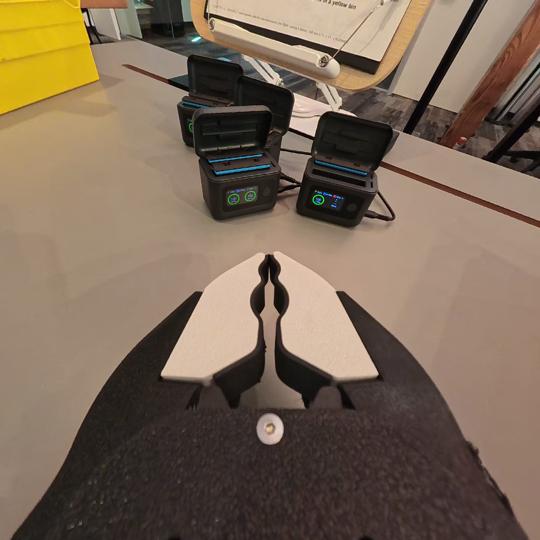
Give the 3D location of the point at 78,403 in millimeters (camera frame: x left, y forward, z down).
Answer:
(115, 136, 80)

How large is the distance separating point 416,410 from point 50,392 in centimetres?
19.3

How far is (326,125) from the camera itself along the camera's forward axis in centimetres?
23.9

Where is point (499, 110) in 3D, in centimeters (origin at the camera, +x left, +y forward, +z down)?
(-296.3, 292.3, -205.2)

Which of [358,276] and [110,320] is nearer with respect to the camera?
[110,320]

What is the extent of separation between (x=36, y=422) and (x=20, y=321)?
0.073 meters

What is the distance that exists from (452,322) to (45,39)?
636 mm

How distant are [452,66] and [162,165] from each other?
3.978 metres

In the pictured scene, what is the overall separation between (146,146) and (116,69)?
0.331 metres

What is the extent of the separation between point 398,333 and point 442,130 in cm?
326.0

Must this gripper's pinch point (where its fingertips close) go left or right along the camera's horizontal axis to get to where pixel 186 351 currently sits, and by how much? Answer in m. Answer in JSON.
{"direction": "left", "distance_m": 0.026}

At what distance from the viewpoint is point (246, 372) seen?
70 millimetres

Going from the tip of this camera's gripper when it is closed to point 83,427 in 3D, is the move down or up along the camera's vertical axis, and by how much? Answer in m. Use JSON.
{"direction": "down", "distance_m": 0.046}

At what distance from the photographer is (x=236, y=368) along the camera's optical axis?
6.7 cm

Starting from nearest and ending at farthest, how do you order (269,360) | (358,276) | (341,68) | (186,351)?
(186,351)
(269,360)
(358,276)
(341,68)

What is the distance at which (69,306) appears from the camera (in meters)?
0.170

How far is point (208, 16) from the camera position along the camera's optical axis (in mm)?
326

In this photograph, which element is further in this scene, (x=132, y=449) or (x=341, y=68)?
(x=341, y=68)

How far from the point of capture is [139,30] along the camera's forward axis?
3.112m

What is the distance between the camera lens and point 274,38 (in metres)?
0.307

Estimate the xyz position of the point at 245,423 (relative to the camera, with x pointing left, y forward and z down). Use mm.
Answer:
(5, 50, 34)

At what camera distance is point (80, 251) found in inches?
7.87

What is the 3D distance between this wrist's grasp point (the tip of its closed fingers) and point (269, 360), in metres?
0.077

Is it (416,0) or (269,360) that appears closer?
(269,360)

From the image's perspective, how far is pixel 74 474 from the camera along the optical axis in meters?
0.046

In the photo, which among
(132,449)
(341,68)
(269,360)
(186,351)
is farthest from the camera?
(341,68)

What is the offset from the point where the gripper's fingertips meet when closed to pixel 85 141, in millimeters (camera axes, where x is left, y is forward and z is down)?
(246, 159, -163)
